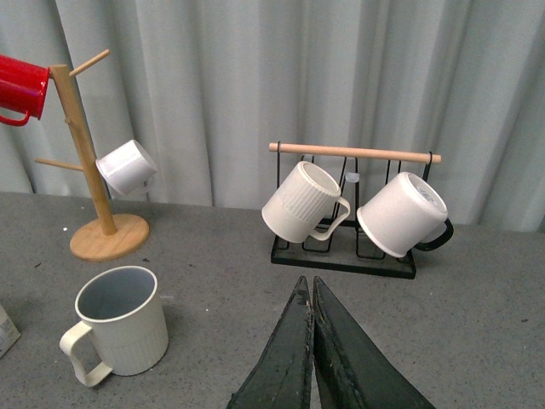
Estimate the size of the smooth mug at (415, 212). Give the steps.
Real span: about 10.9 cm
Endpoints: (378, 247), (437, 194)
Apparent span = sqrt((437 - 378)^2 + (247 - 194)^2) = 79 px
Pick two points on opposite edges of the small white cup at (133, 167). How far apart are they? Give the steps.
Real span: about 7.6 cm
Endpoints: (108, 183), (150, 158)
Apparent span = sqrt((150 - 108)^2 + (183 - 158)^2) = 49 px
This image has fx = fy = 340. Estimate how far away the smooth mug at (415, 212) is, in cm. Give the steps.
Distance = focal length * real span / apparent span = 340 * 10.9 / 79 = 46.9 cm
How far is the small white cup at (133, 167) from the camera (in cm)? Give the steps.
Distance = focal length * real span / apparent span = 340 * 7.6 / 49 = 52.7 cm
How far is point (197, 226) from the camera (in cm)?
64.4
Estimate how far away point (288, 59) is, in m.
0.548
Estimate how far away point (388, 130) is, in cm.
61.4
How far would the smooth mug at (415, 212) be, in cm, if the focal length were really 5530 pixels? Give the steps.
Distance = focal length * real span / apparent span = 5530 * 10.9 / 79 = 763.0 cm
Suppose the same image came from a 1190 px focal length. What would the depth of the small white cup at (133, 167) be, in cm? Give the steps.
Distance = focal length * real span / apparent span = 1190 * 7.6 / 49 = 184.6 cm
